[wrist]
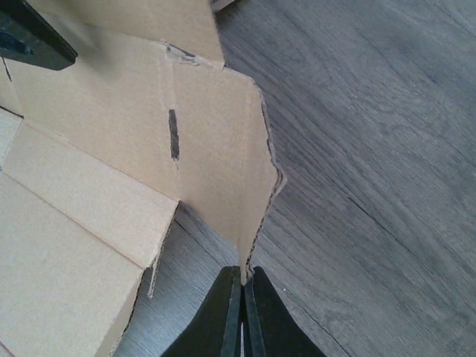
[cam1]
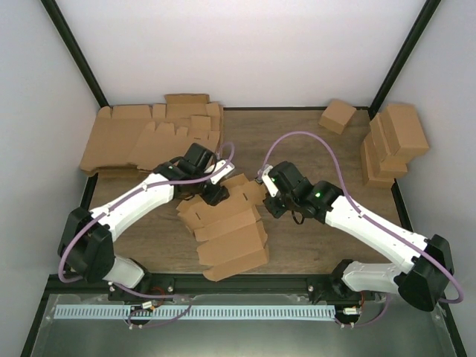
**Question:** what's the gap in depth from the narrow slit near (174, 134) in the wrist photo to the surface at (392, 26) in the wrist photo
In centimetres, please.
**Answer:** 15.2

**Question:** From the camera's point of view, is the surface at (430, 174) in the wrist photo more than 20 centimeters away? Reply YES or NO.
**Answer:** YES

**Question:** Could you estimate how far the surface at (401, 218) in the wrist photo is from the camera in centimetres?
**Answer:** 26.7

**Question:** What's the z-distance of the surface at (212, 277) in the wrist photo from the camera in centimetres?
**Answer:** 24.7

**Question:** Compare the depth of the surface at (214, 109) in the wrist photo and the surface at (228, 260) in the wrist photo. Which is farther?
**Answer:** surface at (228, 260) in the wrist photo

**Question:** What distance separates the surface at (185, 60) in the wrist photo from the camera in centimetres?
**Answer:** 12.1

